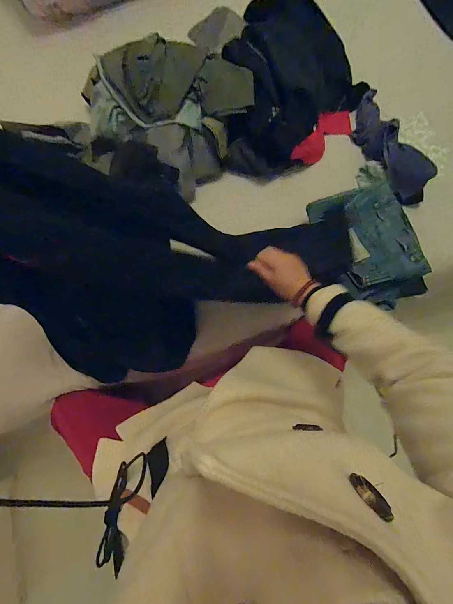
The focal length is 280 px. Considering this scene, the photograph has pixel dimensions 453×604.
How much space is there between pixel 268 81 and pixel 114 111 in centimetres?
39.9

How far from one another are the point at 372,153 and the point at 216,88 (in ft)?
1.44

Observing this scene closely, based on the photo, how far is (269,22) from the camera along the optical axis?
2.710 feet

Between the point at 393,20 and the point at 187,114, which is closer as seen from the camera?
the point at 187,114

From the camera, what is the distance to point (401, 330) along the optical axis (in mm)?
377

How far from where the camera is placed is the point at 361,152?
0.81m

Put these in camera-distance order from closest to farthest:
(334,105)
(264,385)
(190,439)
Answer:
(190,439) < (264,385) < (334,105)

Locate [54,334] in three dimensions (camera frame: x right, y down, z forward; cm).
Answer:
(-36.2, 6.8, 60.0)

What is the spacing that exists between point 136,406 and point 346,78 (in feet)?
3.49

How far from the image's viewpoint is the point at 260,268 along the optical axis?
49.8 centimetres

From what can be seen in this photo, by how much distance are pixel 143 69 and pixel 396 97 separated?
0.94m

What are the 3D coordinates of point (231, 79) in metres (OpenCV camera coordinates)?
(0.012, -0.535, 0.682)

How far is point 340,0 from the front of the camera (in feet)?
3.44

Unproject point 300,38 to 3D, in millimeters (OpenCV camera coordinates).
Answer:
(206, -732, 791)

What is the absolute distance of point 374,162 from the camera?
0.75 m

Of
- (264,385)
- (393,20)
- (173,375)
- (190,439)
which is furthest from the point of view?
(393,20)

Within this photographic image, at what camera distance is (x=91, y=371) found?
1.966ft

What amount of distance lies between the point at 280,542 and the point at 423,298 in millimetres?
1323

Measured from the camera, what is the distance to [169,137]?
692mm

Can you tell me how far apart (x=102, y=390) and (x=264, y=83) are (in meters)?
0.84

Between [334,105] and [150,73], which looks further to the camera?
[334,105]

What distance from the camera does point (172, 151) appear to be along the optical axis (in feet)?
2.32

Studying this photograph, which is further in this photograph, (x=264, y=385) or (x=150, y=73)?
(x=150, y=73)
